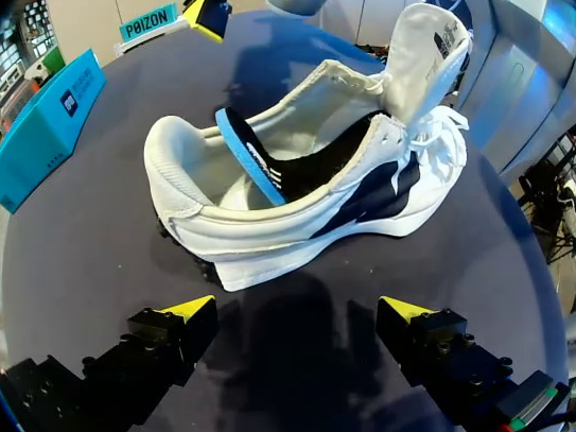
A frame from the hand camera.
Q: Order the insole near (252, 158) and pixel (217, 355) by distance to the camera: which is closest? Answer in JSON.
A: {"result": "insole near (252, 158)"}
Q: Order pixel (160, 308) and pixel (432, 103) by distance to the camera: which is closest? Answer in JSON.
A: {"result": "pixel (432, 103)"}
Q: Order pixel (184, 264) and pixel (424, 99) by distance to the camera: which is closest? Answer in JSON.
A: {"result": "pixel (424, 99)"}
Q: Tell me how far into the scene pixel (121, 310) sits, measured from the camera. Answer in cm. Answer in JSON.
A: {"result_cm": 15.5}
Q: Estimate how far from the lens pixel (329, 114) is. Answer in cm. Answer in JSON.
A: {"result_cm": 14.5}
